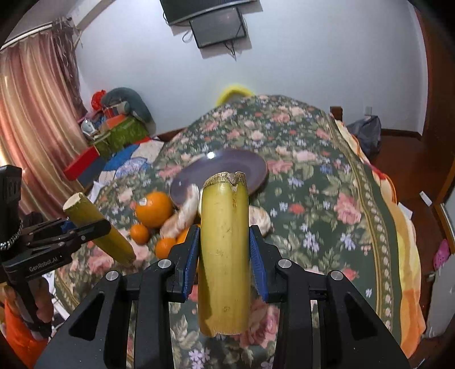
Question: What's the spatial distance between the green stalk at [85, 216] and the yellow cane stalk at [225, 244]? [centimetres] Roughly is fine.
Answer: My estimate is 16 centimetres.

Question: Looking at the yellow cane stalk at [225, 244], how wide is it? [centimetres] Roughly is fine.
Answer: 3 centimetres or so.

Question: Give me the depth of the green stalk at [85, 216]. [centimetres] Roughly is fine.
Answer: Looks like 15 centimetres.

